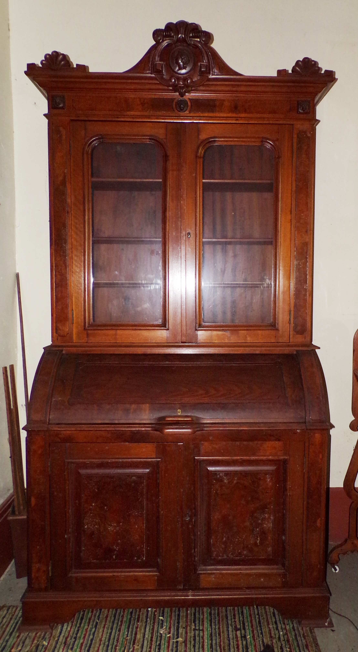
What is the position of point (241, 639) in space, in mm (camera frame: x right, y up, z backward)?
(252, -1270, -1694)

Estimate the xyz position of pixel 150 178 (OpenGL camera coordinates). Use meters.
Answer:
(-0.13, 0.68, -1.93)

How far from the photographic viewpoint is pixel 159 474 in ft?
5.71

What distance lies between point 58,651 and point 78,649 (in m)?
0.08

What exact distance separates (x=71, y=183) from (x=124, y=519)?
147 cm

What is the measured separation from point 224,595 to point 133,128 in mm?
2053

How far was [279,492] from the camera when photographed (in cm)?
176

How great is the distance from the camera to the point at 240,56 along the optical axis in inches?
87.1

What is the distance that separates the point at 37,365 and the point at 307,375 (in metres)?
1.30

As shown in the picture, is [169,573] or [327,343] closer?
[169,573]

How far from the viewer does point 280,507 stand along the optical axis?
1761 millimetres

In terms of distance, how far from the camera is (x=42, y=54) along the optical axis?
2180 mm

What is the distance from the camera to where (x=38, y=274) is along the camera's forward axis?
229 cm

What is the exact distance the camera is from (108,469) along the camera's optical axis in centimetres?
173

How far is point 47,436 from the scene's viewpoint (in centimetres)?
171

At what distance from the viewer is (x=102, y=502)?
1739mm

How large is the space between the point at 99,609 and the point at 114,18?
2874 millimetres

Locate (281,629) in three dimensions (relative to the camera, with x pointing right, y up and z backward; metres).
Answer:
(0.43, -1.28, -1.75)

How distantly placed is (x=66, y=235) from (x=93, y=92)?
630 millimetres

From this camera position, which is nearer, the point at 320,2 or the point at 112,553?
the point at 112,553

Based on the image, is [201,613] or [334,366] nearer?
[201,613]
